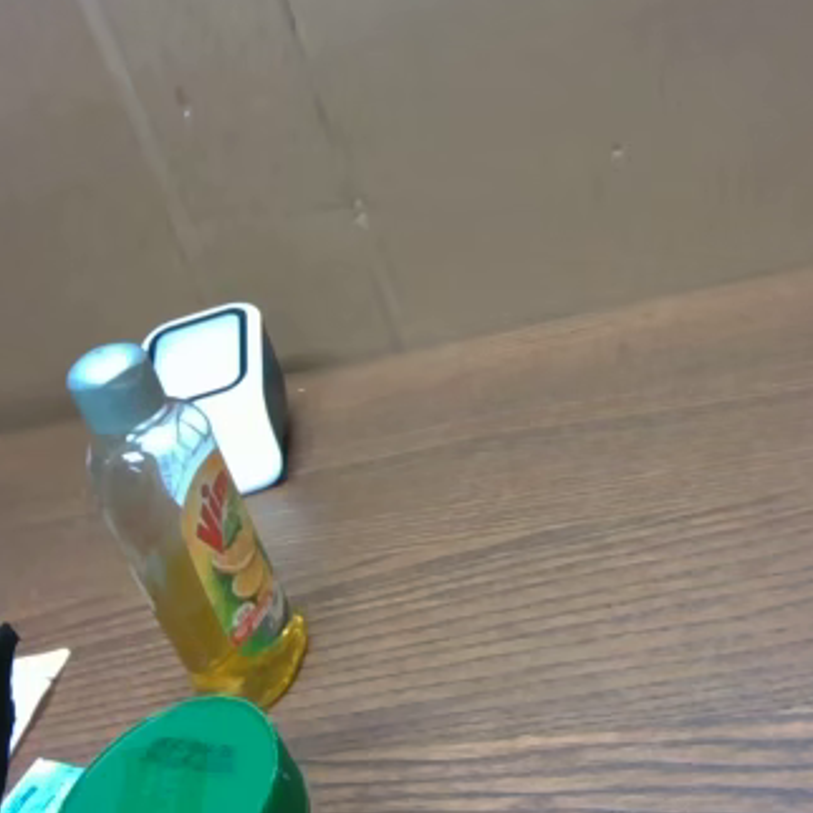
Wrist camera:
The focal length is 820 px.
the green-lidded jar lateral side relative to the gripper ... left
Hand cam up/down from the tool axis for the green-lidded jar ... down
measured fingertip distance to the bottle at pixel (165, 493) ... 24 centimeters
range to the green-lidded jar ... 23 centimeters
